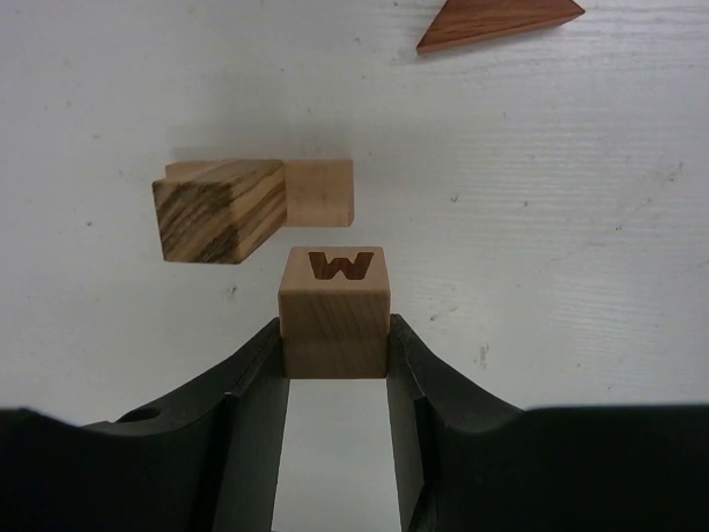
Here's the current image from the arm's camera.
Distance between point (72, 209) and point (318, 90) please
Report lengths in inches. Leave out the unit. 6.0
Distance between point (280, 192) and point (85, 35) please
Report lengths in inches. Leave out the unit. 4.8
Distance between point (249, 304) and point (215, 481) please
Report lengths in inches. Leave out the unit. 7.4
